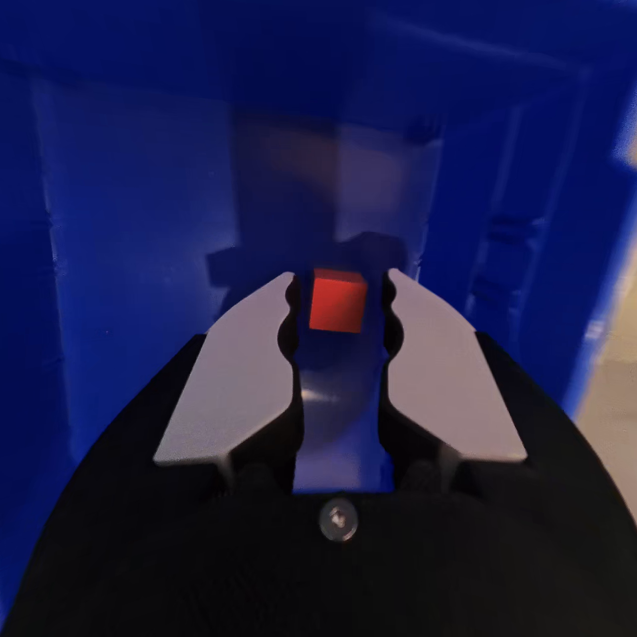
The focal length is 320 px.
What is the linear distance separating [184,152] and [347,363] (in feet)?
0.451

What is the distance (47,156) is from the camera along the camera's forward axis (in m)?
0.148

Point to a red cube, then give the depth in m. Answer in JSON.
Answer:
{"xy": [337, 300], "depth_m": 0.152}

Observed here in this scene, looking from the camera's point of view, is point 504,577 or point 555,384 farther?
point 555,384

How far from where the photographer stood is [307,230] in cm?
16.5

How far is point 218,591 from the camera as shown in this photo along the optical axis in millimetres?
47

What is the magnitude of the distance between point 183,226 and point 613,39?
0.166 meters

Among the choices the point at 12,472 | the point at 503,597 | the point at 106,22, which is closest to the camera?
the point at 503,597

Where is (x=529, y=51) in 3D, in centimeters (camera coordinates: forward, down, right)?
(7.5, -7.0, 5.5)

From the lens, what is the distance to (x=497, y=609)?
0.043m

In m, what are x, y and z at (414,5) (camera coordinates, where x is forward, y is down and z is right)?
(0.067, -0.072, 0.022)

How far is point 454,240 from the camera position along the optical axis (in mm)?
142

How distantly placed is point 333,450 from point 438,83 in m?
0.201

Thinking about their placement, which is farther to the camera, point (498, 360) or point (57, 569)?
point (498, 360)

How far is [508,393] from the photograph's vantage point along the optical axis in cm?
7.4

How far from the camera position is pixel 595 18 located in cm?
6.0

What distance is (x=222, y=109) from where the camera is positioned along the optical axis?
144mm

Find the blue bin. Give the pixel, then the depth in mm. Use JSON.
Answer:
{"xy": [125, 75], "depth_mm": 128}
